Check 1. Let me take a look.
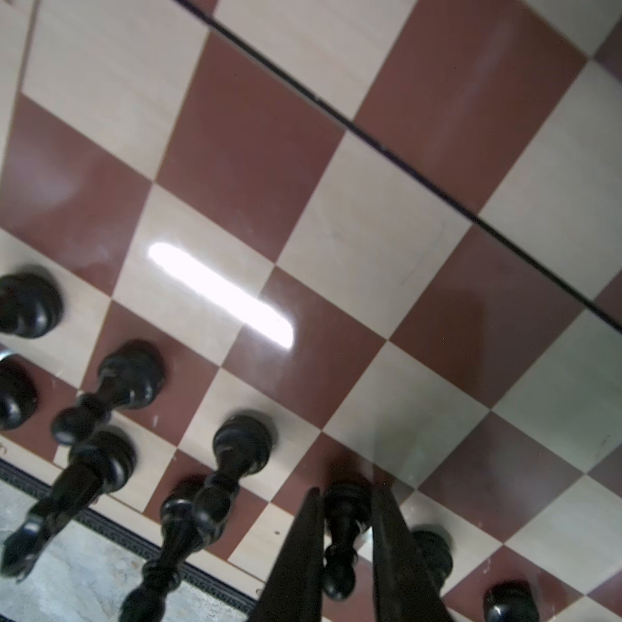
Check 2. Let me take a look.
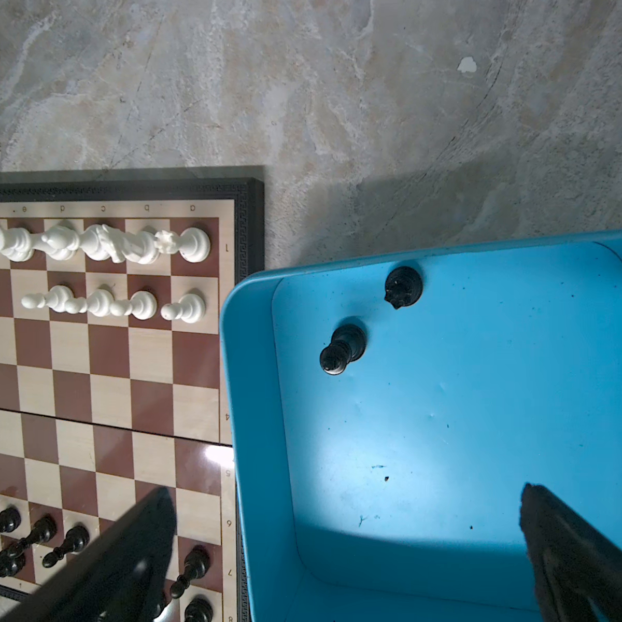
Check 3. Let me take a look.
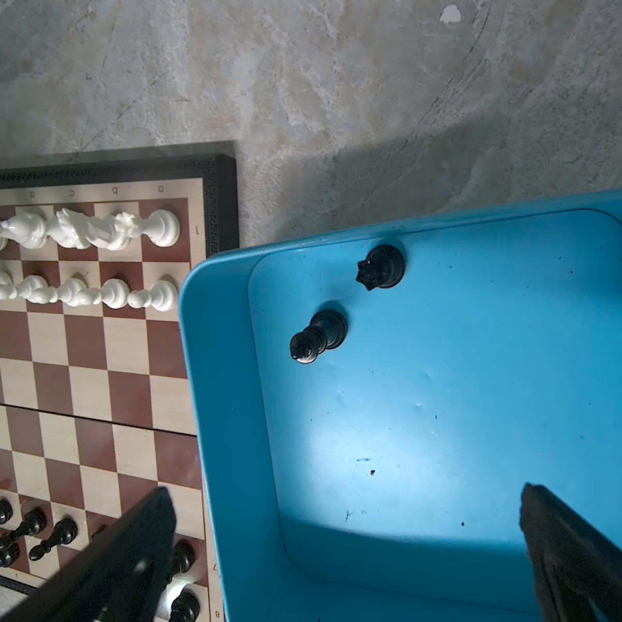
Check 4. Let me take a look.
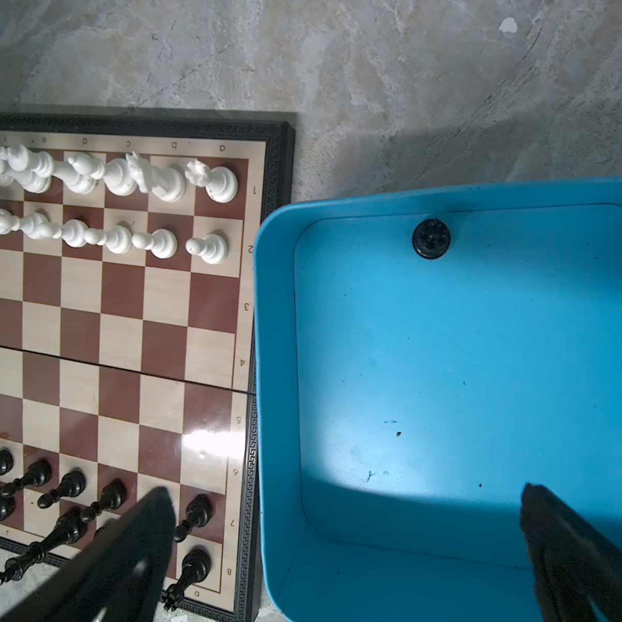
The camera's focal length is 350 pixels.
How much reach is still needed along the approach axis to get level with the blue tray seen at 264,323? 8.0 centimetres in the pointing direction.
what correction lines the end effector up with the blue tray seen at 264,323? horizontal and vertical Shift 3.5 centimetres left and 0.8 centimetres up.
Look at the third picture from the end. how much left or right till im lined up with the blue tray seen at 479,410 I'd say 7.3 centimetres right.
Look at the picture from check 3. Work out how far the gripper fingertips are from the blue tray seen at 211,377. 8.8 centimetres from the fingertips.
